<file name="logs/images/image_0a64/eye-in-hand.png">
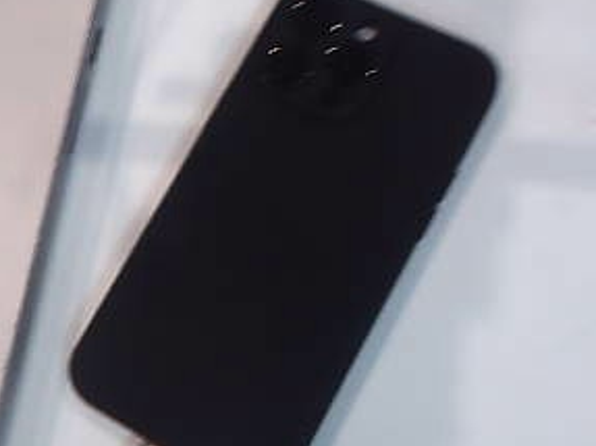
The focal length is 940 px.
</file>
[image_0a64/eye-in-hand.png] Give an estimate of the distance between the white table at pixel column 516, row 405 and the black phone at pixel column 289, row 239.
roughly 8.5 centimetres

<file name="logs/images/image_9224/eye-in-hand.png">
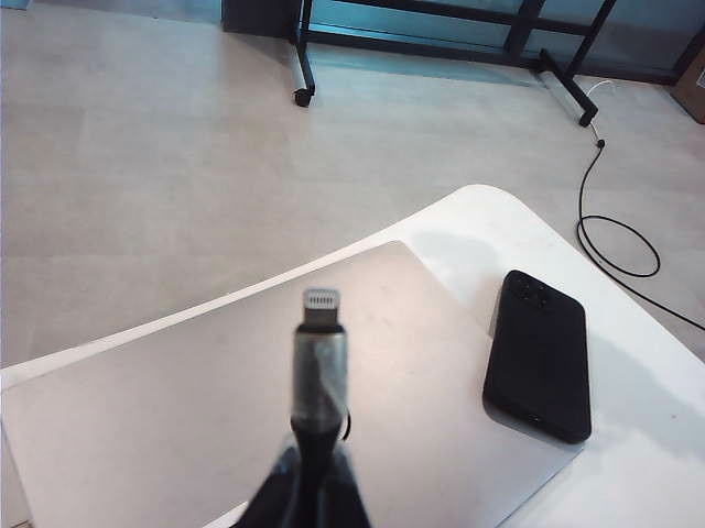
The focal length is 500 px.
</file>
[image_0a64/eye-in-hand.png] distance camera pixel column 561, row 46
roughly 32.6 centimetres

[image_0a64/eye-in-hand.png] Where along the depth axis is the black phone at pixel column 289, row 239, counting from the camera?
roughly 30.0 centimetres

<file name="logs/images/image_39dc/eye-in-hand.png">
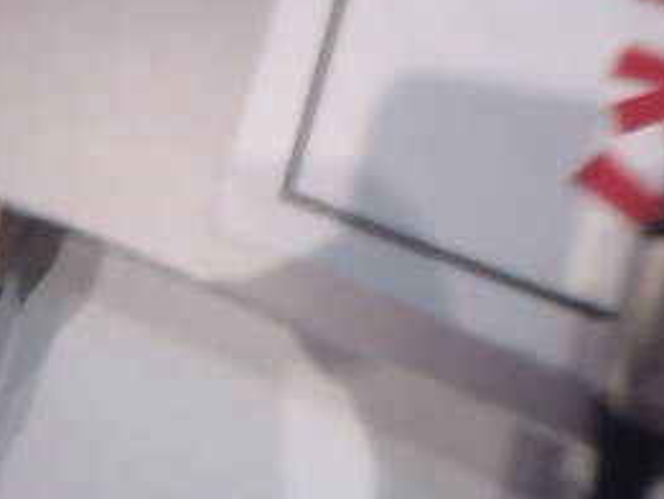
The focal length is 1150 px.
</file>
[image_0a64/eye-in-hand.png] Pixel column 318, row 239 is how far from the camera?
roughly 30.1 centimetres

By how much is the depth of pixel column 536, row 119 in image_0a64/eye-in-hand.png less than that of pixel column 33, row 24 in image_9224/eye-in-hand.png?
152.4 centimetres

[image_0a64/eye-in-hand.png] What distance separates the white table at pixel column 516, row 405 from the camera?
roughly 29.8 centimetres

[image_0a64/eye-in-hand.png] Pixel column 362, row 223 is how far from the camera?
roughly 30.3 centimetres

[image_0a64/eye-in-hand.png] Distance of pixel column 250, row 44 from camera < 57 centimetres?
yep

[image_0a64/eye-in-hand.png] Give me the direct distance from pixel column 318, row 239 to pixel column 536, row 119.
roughly 8.3 centimetres

